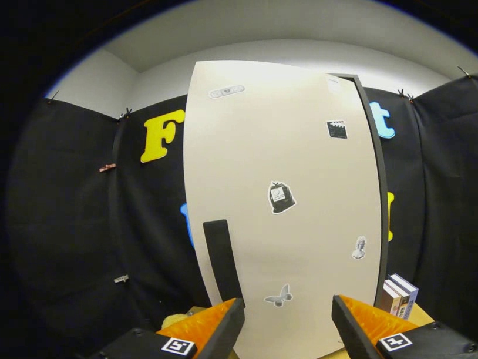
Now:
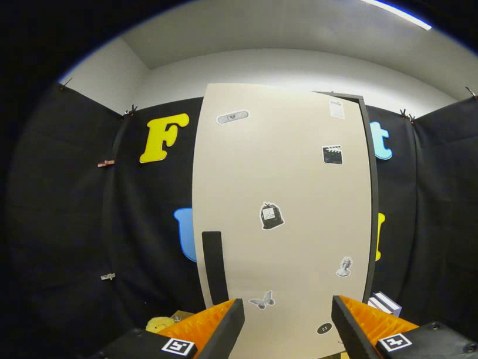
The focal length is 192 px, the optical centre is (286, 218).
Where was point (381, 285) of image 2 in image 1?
[396, 266]
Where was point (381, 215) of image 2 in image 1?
[390, 194]
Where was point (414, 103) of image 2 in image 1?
[410, 84]
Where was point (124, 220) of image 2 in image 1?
[132, 220]
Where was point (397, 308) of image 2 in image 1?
[414, 290]
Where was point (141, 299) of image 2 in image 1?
[155, 298]
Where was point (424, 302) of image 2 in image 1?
[441, 283]
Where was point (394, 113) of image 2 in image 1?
[393, 93]
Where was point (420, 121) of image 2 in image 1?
[419, 100]
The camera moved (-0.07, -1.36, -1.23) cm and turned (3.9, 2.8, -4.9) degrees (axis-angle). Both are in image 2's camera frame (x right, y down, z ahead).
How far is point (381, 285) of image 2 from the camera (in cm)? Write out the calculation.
Same point in image 1: (396, 266)
Lens distortion: too large to triangulate
Estimated depth: about 101.0 cm
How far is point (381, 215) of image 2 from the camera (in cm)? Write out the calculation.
Same point in image 1: (390, 194)
Lens distortion: too large to triangulate
Estimated depth: about 97.4 cm
